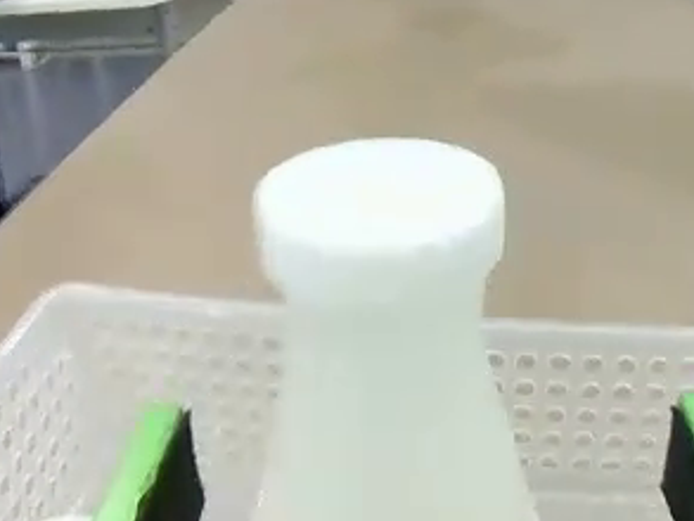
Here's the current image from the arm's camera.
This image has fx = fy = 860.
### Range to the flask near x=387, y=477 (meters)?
0.164 m

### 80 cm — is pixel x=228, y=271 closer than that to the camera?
Yes

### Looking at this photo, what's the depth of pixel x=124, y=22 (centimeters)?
126.4 cm

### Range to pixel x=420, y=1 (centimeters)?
100.0 cm

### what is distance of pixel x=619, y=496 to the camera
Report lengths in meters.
0.313 m

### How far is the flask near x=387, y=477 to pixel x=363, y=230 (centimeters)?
4.9 cm

